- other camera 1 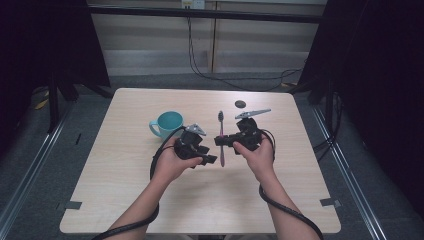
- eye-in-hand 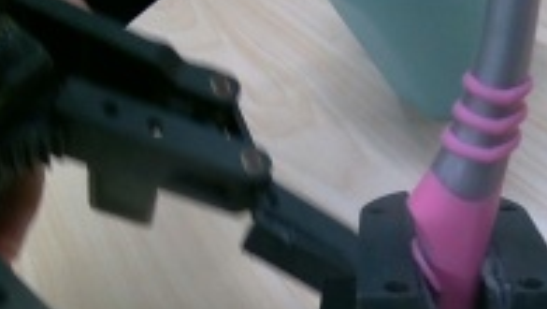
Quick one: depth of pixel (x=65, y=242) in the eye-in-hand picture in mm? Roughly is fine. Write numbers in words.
Three hundred seventy-seven millimetres
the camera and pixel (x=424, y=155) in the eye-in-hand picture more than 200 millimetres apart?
Yes
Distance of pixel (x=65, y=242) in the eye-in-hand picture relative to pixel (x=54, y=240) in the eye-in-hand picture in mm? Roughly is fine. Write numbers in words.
Eleven millimetres
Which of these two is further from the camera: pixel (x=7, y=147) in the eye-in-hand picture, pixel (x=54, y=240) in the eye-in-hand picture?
Pixel (x=54, y=240) in the eye-in-hand picture
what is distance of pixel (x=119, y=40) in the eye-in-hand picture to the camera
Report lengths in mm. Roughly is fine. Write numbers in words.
One hundred fifty-eight millimetres
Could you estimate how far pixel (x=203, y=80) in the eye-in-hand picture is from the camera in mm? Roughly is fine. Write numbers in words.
One hundred sixty-one millimetres
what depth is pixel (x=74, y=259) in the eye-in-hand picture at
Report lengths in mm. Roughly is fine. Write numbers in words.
Three hundred sixty-four millimetres
